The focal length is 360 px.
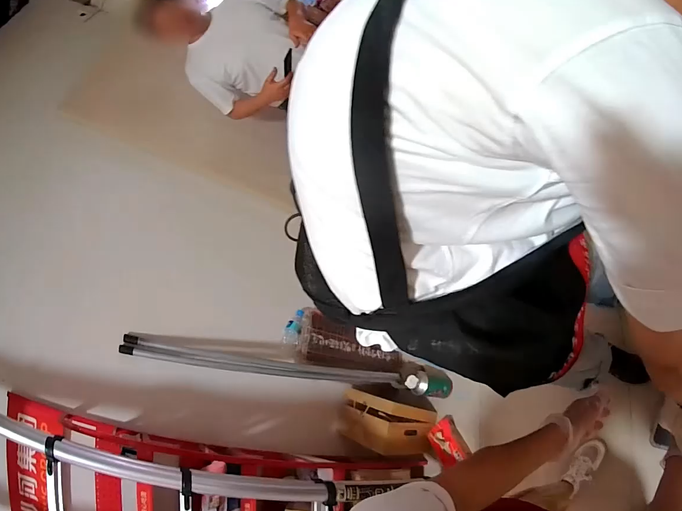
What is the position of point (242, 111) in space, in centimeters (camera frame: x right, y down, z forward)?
(-44.9, -61.7, 144.4)

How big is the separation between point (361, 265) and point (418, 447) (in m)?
1.33

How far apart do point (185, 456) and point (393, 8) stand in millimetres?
1402

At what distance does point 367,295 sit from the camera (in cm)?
38.3

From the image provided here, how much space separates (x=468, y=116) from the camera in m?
0.19

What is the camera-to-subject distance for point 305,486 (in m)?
0.87

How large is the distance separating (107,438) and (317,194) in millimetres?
1161

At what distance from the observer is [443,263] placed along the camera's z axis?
1.129 ft

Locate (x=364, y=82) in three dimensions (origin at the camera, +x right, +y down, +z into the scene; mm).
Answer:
(11, -109, 210)

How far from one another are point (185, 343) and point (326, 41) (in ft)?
4.74

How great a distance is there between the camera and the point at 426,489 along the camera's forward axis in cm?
26.1

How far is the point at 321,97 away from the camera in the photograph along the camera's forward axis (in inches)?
9.78

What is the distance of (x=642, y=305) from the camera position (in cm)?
19.3

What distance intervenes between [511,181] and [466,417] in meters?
1.36

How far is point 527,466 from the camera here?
336mm

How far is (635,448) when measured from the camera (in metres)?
0.70

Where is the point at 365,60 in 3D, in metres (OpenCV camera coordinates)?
(0.010, -0.122, 0.204)
